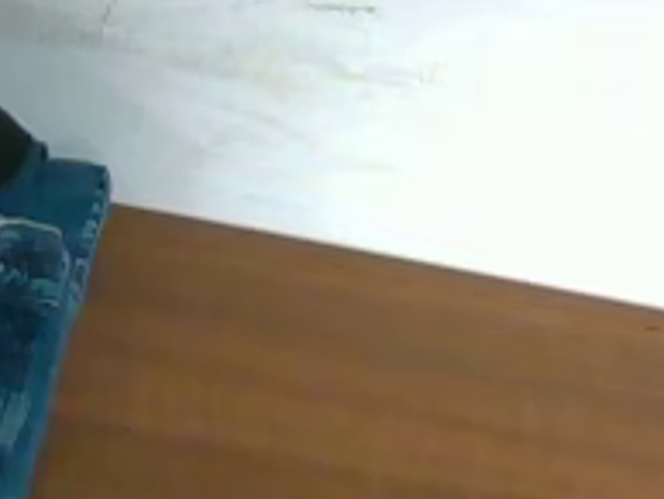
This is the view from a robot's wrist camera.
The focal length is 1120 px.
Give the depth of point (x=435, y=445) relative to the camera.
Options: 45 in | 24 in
24 in

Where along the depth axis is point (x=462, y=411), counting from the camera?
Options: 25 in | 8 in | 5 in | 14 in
25 in

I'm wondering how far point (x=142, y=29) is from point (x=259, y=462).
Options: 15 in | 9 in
9 in

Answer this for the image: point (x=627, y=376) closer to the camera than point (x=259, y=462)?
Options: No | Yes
No

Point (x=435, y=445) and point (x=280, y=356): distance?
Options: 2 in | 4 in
4 in

